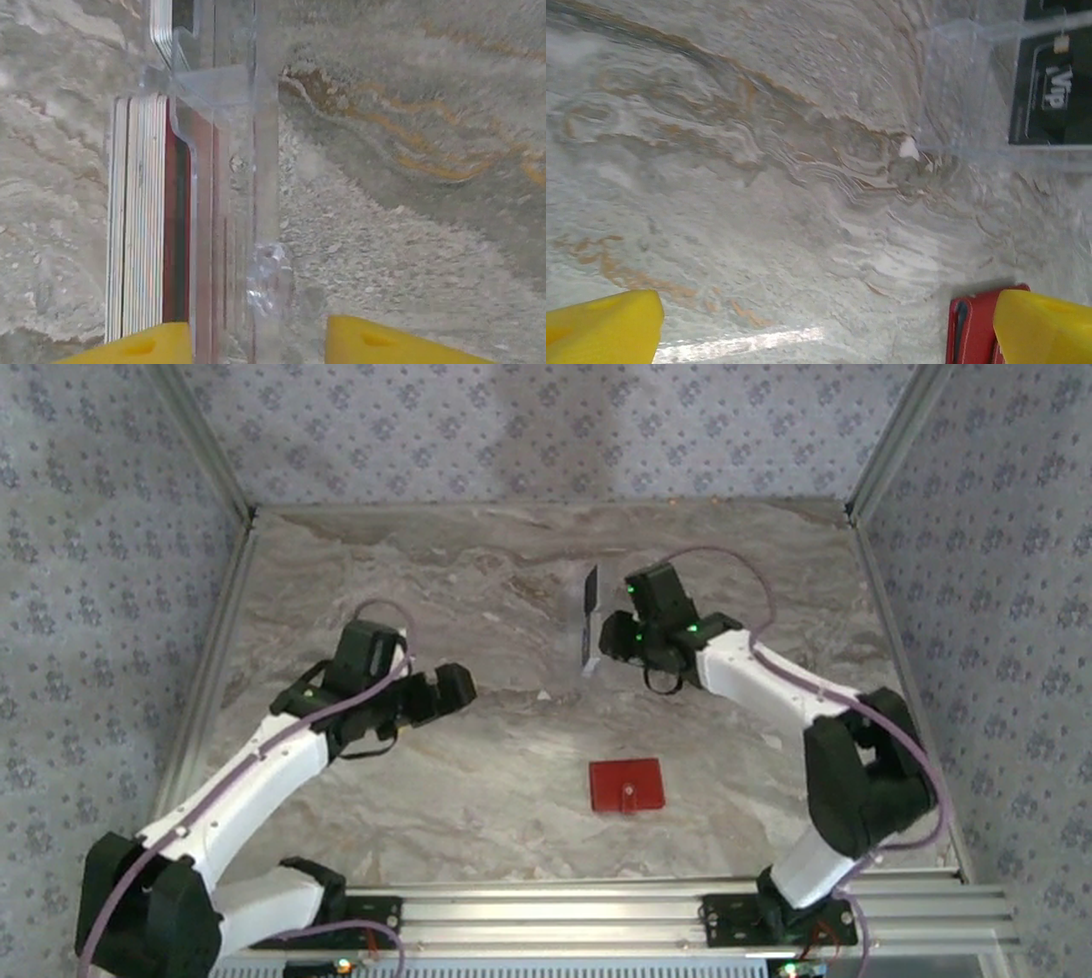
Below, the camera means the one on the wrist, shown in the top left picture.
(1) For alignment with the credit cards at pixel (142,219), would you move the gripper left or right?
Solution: Left
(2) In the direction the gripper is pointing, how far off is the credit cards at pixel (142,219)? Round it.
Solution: 0.03m
